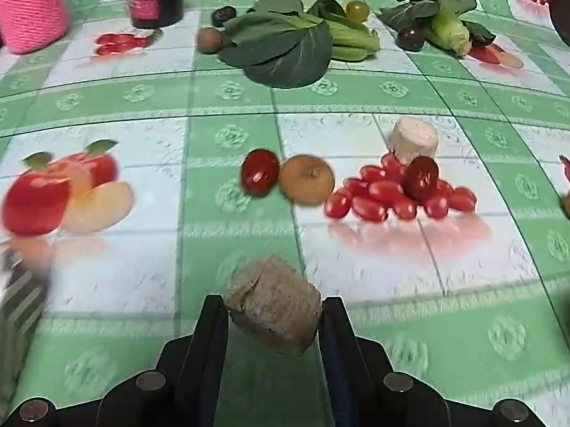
How wide is the brown round fruit located at [306, 178], for grasping purposes? Answer: 1.1 inches
As seen in the photo, which lies farther from the camera: the pale peeled chunk located at [415, 138] or the brown round fruit located at [306, 178]? Answer: the pale peeled chunk
Can you measure the brown round fruit located at [306, 178] to the pale peeled chunk located at [415, 138]? Answer: 3.2 inches
